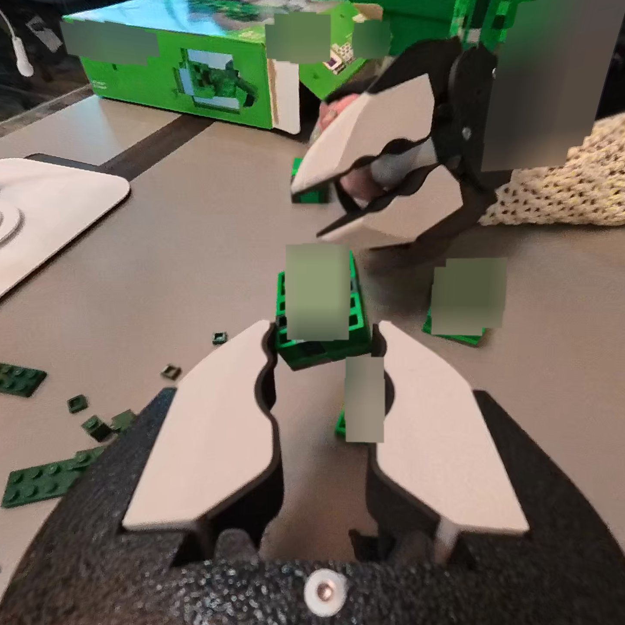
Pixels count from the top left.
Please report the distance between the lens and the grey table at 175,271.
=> 259 mm
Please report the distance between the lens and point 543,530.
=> 56 mm
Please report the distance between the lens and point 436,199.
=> 192 mm
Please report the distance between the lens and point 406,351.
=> 107 mm
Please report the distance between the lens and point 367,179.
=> 233 mm
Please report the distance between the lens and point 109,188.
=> 331 mm
